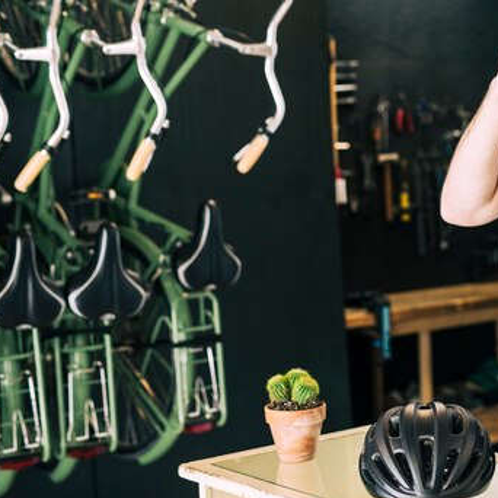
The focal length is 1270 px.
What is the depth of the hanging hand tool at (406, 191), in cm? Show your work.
Edge pixels: (403, 160), (406, 222)
Actual size parallel to the image plane: about 37.8 cm
Apparent size = sqrt((406 - 403)^2 + (222 - 160)^2) = 62 px
Depth = focal length * actual size / apparent size = 1270 * 37.8 / 62 = 774.3 cm
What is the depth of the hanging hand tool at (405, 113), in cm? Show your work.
Edge pixels: (400, 92), (406, 133)
Actual size parallel to the image plane: about 24.7 cm
Apparent size = sqrt((406 - 400)^2 + (133 - 92)^2) = 41 px
Depth = focal length * actual size / apparent size = 1270 * 24.7 / 41 = 765.1 cm
